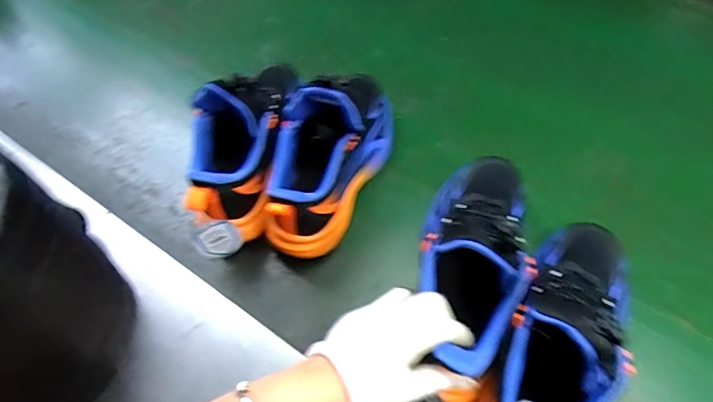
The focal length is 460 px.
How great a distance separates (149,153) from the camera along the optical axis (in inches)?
22.97

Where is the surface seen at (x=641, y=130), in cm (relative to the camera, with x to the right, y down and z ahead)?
(39.0, -9.7, 63.9)

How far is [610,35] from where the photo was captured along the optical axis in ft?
2.591

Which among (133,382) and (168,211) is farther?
(168,211)

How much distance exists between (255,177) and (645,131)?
0.531 m

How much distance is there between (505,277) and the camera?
381 mm

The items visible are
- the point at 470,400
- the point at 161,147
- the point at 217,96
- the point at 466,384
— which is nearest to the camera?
the point at 466,384

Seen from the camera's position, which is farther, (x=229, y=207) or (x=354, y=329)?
(x=229, y=207)

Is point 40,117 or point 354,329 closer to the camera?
point 354,329

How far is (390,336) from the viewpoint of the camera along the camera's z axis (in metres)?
0.362

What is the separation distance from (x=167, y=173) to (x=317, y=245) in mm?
218

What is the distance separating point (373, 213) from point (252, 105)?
0.578 ft

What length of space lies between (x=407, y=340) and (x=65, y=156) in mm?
507

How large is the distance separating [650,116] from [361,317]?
0.550 meters

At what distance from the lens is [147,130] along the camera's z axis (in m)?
0.598

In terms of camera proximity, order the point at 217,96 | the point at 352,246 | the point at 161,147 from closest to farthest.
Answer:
the point at 217,96, the point at 352,246, the point at 161,147

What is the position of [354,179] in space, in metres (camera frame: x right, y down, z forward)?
(-0.003, -0.024, 0.524)

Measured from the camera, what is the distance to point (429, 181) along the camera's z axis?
0.546m

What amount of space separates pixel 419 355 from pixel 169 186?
0.357 m

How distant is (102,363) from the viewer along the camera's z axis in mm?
419

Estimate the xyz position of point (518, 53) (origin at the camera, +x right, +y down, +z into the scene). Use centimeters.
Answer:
(25.0, -22.8, 72.1)

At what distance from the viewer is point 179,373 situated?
434 millimetres

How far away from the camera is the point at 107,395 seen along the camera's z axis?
1.383ft
